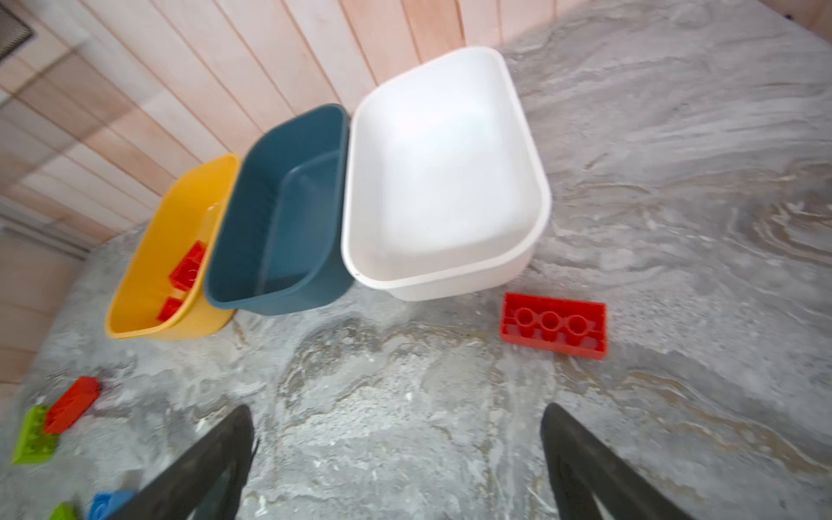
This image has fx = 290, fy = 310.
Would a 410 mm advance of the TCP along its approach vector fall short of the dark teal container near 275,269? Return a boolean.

false

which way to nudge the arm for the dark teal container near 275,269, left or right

left

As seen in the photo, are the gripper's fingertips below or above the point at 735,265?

below

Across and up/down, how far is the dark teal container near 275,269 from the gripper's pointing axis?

left 162 mm, down 94 mm

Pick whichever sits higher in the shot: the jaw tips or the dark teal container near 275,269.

the dark teal container near 275,269

